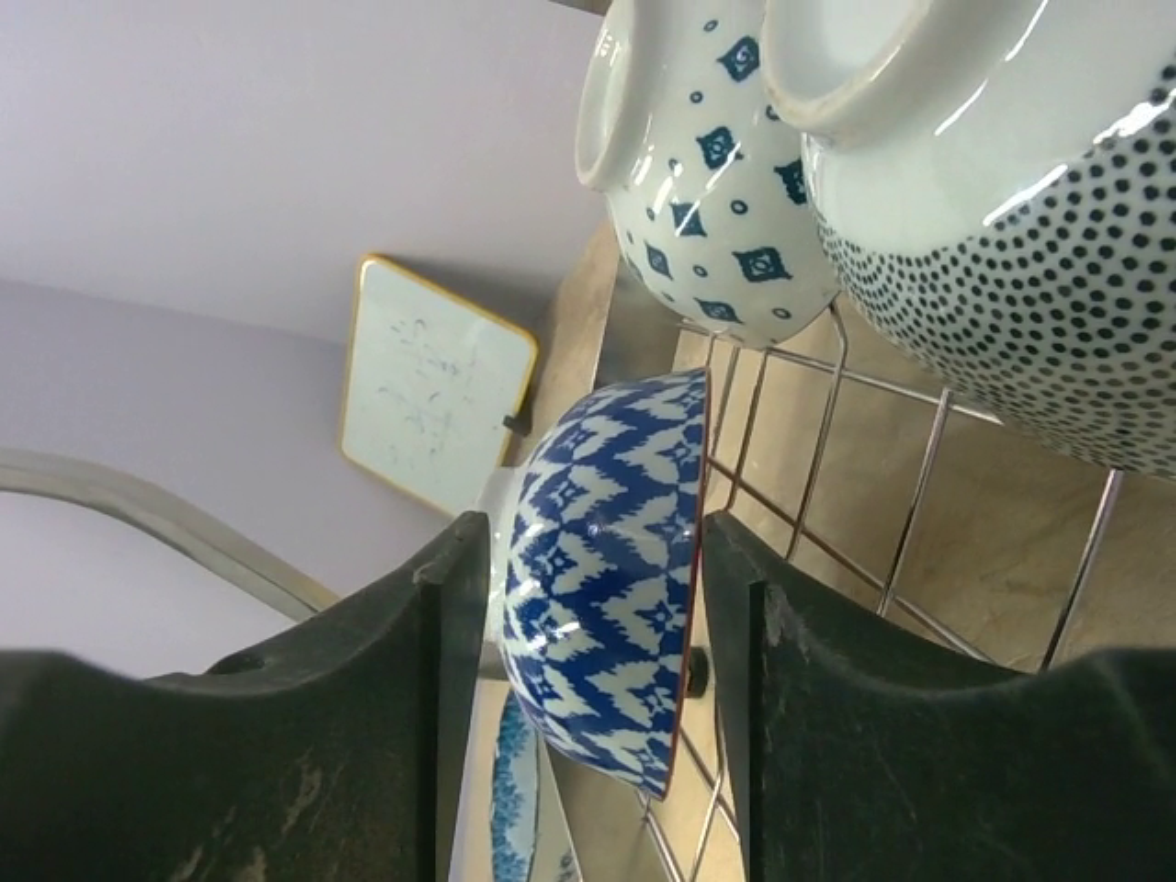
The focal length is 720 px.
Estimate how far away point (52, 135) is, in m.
0.577
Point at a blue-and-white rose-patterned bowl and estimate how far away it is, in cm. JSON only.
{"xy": [601, 568], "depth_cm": 13.6}
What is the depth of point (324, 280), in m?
0.780
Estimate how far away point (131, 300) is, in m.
0.849
